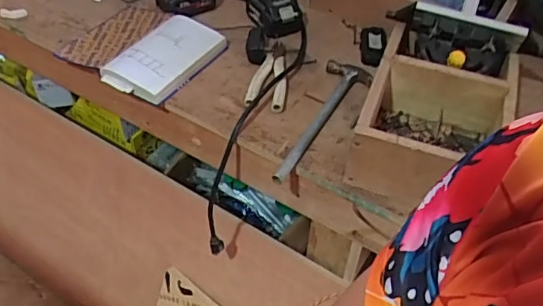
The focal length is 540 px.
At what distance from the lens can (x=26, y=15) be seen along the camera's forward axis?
3.730 feet

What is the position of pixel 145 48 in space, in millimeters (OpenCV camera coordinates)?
(-236, -197, 1015)

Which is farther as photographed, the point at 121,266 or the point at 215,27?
the point at 121,266

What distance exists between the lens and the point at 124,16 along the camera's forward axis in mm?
1153

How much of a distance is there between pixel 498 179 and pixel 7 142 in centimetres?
146.3

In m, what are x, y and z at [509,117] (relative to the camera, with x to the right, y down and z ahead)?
(0.361, -0.054, 0.819)

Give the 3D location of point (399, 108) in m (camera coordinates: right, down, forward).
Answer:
(0.218, -0.076, 0.923)

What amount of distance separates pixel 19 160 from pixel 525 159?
1451 mm

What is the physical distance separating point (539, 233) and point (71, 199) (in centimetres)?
133.5

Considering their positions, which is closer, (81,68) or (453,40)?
(453,40)

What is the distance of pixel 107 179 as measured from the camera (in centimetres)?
132.7

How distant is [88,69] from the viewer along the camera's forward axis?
1.035 m

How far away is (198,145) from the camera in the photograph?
102.1 centimetres

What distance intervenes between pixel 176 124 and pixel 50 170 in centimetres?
59.3

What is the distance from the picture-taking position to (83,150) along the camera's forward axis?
4.380 ft

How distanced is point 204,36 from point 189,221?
40.9 centimetres

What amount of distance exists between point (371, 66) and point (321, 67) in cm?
9.5

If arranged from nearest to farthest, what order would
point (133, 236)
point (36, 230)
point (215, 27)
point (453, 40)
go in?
point (453, 40) → point (215, 27) → point (133, 236) → point (36, 230)

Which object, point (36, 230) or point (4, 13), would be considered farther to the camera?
point (36, 230)

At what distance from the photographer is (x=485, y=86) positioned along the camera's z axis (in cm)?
84.4

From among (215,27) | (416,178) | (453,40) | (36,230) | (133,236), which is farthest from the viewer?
(36,230)

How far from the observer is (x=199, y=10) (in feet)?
3.735

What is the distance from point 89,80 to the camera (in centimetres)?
108.0
